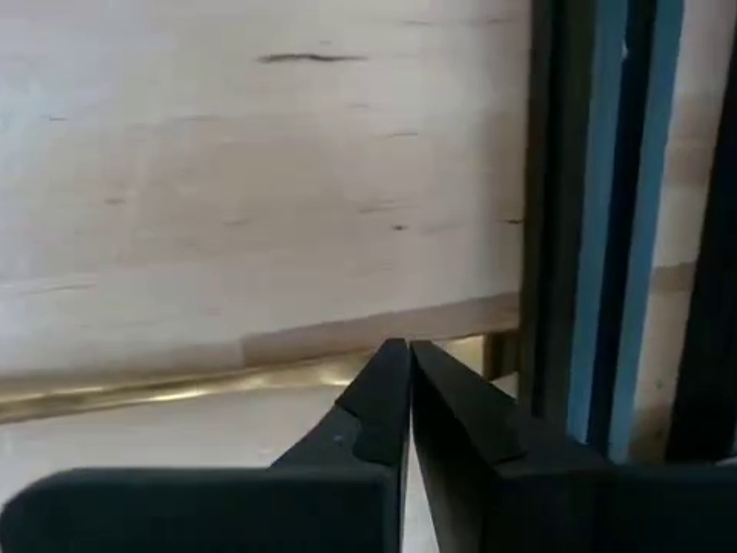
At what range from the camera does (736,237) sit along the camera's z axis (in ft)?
0.460

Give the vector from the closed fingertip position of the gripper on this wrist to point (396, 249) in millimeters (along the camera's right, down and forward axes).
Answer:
(-3, -25, 9)

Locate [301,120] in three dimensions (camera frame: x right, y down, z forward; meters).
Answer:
(-0.014, -0.032, 0.104)

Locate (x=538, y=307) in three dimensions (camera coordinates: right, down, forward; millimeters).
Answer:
(44, 8, 129)

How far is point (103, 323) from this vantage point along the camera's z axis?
0.106 metres

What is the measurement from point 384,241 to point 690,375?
114mm

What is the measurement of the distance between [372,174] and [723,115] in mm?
100

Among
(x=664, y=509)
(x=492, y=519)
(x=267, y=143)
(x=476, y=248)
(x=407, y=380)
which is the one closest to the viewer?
(x=664, y=509)

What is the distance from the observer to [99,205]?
0.099 metres

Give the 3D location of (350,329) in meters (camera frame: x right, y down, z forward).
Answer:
(-0.004, 0.013, 0.122)

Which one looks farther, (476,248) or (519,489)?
(476,248)

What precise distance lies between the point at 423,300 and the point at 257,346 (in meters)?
0.042

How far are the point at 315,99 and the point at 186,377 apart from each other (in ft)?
0.225

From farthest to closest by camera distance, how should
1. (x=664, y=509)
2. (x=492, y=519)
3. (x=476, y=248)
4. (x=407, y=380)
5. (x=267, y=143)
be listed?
(x=476, y=248) → (x=267, y=143) → (x=407, y=380) → (x=492, y=519) → (x=664, y=509)

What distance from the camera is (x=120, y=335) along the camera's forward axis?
4.25 inches

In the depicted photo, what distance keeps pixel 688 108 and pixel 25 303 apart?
165 mm

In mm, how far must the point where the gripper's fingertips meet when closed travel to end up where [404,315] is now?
18

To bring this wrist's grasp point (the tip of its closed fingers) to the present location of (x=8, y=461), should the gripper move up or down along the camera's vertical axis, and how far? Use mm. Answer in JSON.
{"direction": "down", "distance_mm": 23}

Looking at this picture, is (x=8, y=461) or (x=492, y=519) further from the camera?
(x=8, y=461)

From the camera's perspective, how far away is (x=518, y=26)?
109 millimetres

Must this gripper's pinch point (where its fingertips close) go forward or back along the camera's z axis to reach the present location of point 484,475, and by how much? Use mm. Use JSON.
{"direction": "back", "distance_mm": 48}

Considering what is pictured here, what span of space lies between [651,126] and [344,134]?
0.248 ft

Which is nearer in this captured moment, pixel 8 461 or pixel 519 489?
pixel 519 489

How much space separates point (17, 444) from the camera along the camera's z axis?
109mm

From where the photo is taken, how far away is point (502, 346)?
13.5cm

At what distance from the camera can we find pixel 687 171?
0.446 ft

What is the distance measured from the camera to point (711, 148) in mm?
136
